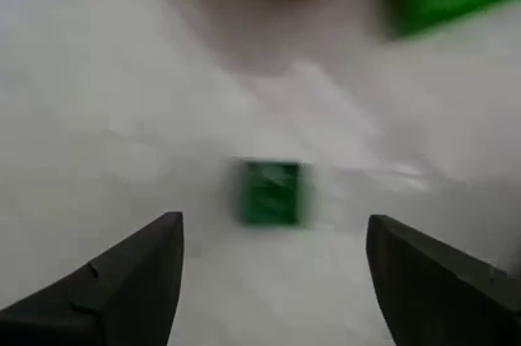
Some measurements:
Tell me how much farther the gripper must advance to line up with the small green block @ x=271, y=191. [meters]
0.096
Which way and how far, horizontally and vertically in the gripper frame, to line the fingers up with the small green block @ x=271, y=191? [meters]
right 0.004, down 0.032
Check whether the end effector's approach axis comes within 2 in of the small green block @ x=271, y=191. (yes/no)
yes
